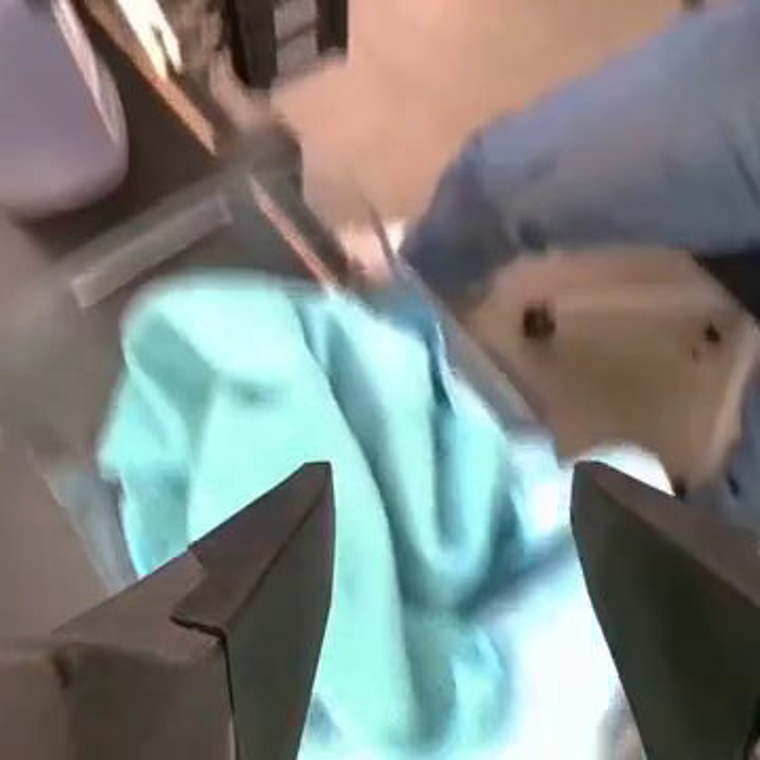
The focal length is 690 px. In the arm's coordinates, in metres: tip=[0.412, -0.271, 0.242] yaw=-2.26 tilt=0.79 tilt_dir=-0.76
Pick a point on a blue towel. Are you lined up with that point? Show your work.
Blue towel: pixel (279, 423)
Going straight down, the gripper lands at: (404, 600)
Error right in the picture ≈ -0.042 m
Error up in the picture ≈ 0.059 m
Picture right, in the arm's axes = (cos(yaw), sin(yaw)) = (cos(-2.26), sin(-2.26)) = (-0.636, -0.772)
Picture up, in the arm's axes = (-sin(yaw), cos(yaw)) = (0.772, -0.636)
Move = error right × picture right + error up × picture up = -0.042 × (-0.636, -0.772) + 0.059 × (0.772, -0.636) = (0.072, -0.005) m
Goal = tip + move = (0.412, -0.271) + (0.072, -0.005) = (0.484, -0.276) m
Distance to move = √(0.072² + (-0.005)²) = 0.072 m
Lined up (within 0.02 m)? 0.072 ≥ 0.02, so no
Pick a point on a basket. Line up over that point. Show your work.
Basket: pixel (51, 362)
Going straight down, the gripper lands at: (404, 600)
Error right in the picture ≈ -0.177 m
Error up in the picture ≈ 0.136 m
Picture right, in the arm's axes = (cos(yaw), sin(yaw)) = (cos(-2.26), sin(-2.26)) = (-0.636, -0.772)
Picture up, in the arm's axes = (-sin(yaw), cos(yaw)) = (0.772, -0.636)
Move = error right × picture right + error up × picture up = -0.177 × (-0.636, -0.772) + 0.136 × (0.772, -0.636) = (0.218, 0.050) m
Goal = tip + move = (0.412, -0.271) + (0.218, 0.050) = (0.630, -0.221) m
Distance to move = √(0.218² + 0.050²) = 0.224 m
Lined up to begin with (within 0.02 m)? 0.224 ≥ 0.02, so no
